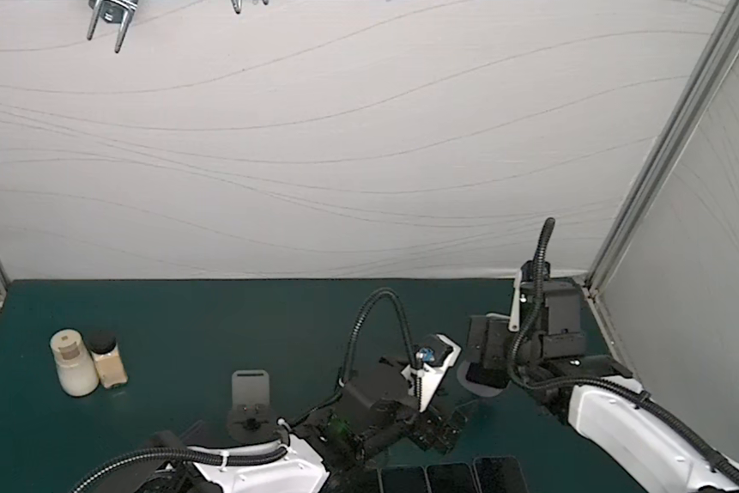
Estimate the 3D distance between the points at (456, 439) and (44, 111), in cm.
78.7
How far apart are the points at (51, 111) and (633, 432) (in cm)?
91.1
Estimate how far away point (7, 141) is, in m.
1.031
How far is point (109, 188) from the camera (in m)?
1.093
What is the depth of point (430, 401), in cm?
77.1
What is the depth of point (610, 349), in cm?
116.0
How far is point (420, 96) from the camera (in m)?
0.964
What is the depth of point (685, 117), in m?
0.984
